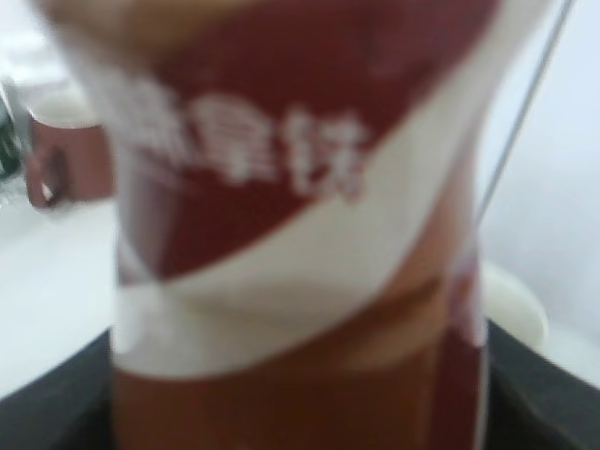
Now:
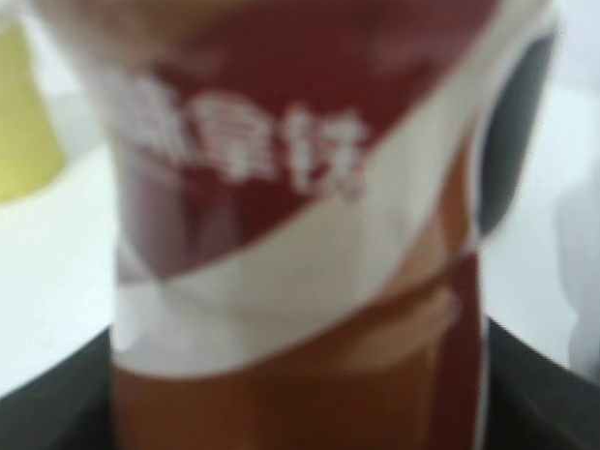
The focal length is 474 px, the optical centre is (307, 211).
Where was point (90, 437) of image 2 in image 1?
on the gripper
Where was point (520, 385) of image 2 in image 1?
on the gripper
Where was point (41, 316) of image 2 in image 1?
out of view
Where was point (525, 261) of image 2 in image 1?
out of view
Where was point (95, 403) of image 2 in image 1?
on the gripper
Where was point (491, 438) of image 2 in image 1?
on the gripper
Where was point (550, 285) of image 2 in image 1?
out of view
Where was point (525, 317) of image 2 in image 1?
out of view
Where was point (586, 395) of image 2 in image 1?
on the gripper
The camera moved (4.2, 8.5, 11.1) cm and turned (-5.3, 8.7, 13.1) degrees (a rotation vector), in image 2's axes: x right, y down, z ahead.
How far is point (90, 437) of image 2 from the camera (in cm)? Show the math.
In image 1: it moves with the camera, so can't triangulate
Depth ≈ 6.3 cm
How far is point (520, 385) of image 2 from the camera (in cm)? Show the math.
In image 1: it moves with the camera, so can't triangulate
Depth ≈ 7.2 cm
